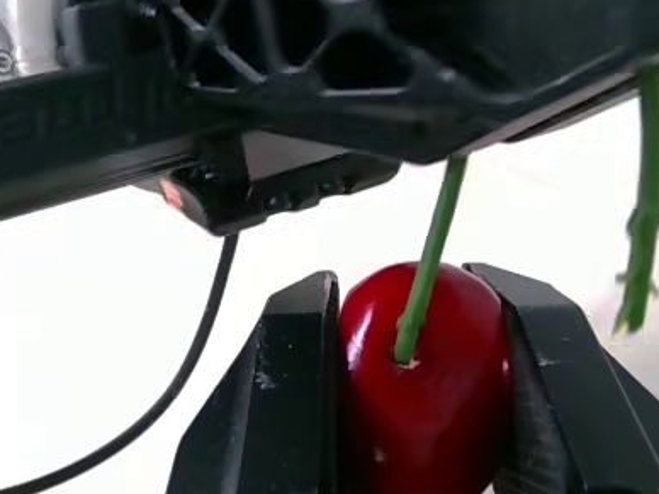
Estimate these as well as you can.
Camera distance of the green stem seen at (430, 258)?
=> Relative to the camera, the green stem seen at (430, 258) sits at a depth of 0.077 m.
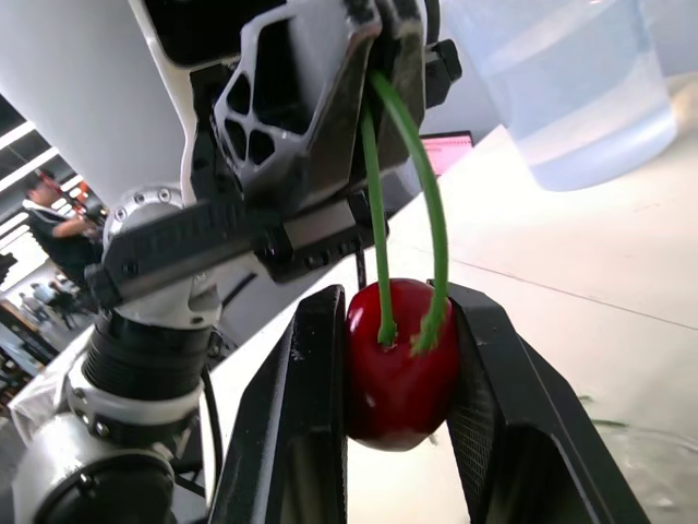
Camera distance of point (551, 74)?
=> Relative to the camera, point (551, 74) sits at a depth of 0.454 m.
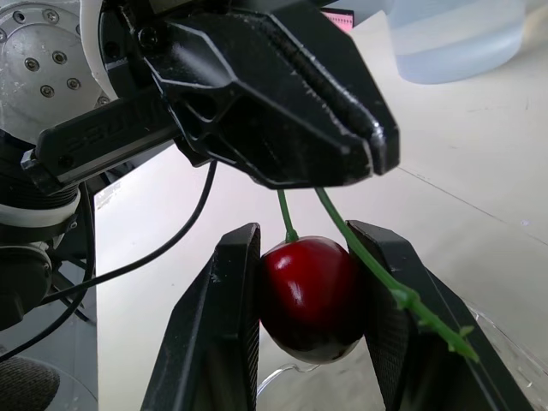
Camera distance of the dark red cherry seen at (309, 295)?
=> Relative to the camera, the dark red cherry seen at (309, 295) sits at a depth of 0.072 m.
